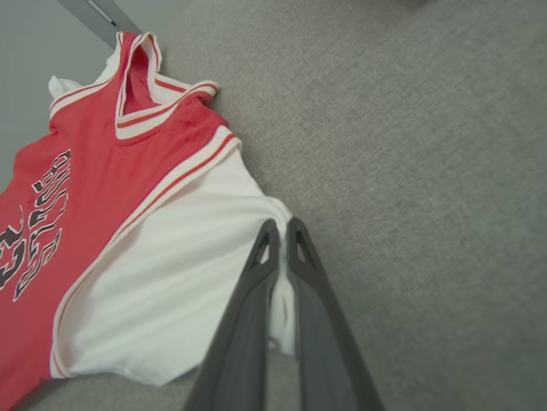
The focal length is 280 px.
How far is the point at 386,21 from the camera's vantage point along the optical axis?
0.144 m

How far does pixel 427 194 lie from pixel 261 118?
0.095 meters

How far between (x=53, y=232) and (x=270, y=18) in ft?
0.719

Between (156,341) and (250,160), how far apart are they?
0.098 m

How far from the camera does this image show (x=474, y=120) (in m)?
0.108

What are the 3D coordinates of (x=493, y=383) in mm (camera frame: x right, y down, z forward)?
(70, 57, 86)

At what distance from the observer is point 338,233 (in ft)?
0.383

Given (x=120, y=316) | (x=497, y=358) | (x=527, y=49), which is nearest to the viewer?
(x=497, y=358)

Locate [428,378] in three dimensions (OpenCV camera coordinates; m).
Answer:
(0.052, 0.058, 0.092)

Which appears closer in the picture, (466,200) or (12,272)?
(466,200)

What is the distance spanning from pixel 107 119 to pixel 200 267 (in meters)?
0.161

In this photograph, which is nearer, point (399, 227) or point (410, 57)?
point (399, 227)

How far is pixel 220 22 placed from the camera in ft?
0.755

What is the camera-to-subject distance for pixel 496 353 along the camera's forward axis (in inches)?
3.44

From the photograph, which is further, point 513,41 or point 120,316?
point 120,316

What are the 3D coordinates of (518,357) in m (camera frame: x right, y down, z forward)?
(0.078, 0.048, 0.085)

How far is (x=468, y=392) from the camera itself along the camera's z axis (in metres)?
0.088

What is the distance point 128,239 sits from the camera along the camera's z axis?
15.0 cm

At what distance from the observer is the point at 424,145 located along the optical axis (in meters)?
0.113

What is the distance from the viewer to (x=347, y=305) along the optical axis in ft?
0.352

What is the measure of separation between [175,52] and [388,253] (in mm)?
249

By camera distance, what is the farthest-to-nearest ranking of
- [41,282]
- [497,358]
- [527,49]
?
[41,282] > [527,49] > [497,358]

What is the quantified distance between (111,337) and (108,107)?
173 mm
